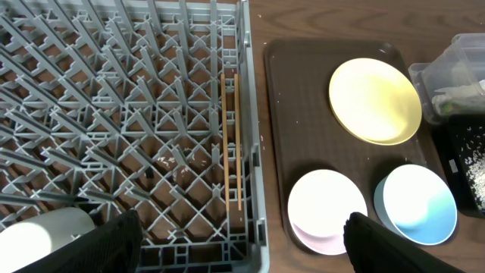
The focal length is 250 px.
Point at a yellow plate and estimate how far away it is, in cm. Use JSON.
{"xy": [374, 98], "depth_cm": 48.5}
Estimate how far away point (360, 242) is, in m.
0.085
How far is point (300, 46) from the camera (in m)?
0.512
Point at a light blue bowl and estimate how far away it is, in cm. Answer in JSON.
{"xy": [414, 205], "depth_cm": 41.7}
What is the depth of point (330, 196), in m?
0.396
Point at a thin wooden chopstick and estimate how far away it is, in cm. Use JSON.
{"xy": [236, 76], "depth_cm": 45.4}
